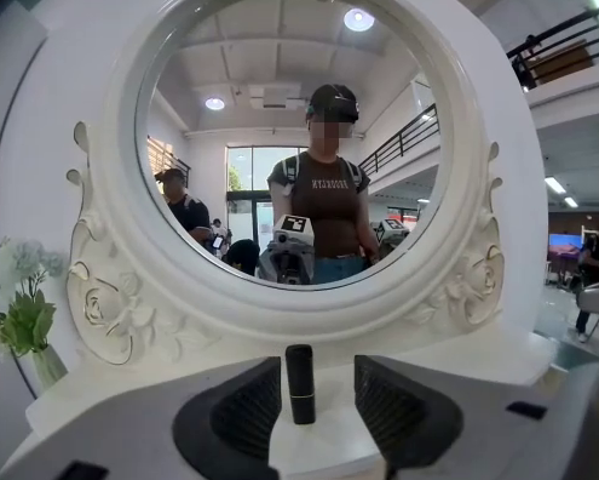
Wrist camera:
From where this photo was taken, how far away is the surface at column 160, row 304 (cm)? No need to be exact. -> Approximately 16 centimetres.
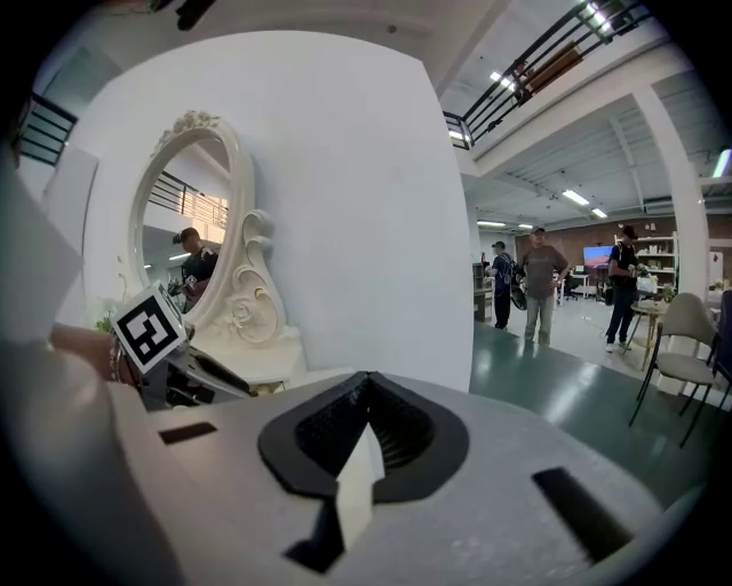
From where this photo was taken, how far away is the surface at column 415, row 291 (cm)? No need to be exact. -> Approximately 48 centimetres.
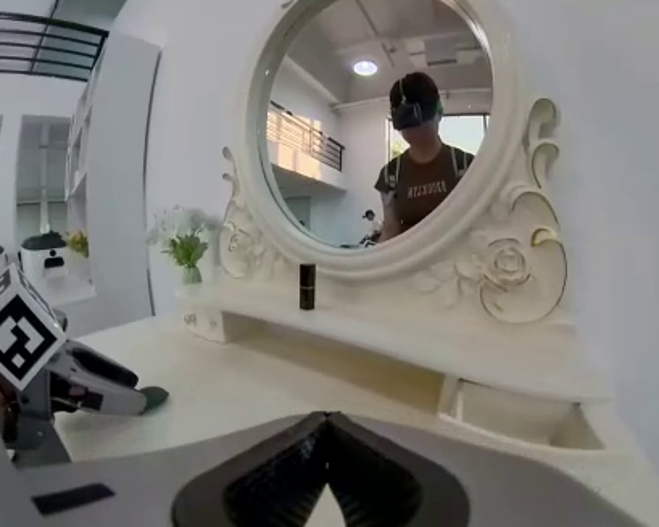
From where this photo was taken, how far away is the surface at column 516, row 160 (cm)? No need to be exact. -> Approximately 26 centimetres.
